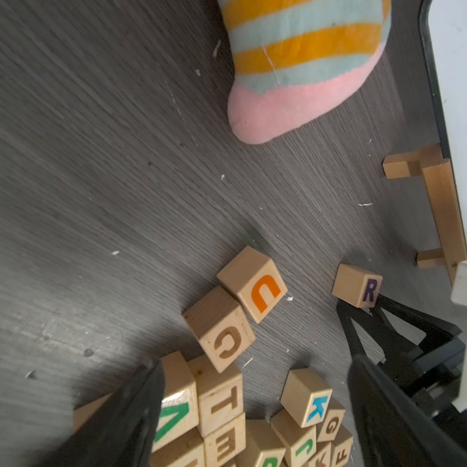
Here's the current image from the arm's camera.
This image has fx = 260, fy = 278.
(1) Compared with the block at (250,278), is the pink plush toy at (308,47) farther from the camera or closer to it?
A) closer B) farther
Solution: A) closer
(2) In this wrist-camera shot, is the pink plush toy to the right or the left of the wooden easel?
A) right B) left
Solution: B) left
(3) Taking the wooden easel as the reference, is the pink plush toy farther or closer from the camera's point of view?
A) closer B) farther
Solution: A) closer
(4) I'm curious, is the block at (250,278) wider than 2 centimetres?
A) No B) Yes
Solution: B) Yes
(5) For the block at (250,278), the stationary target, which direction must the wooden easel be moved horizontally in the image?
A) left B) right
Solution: A) left
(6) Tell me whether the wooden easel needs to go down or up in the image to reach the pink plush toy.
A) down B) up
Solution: B) up
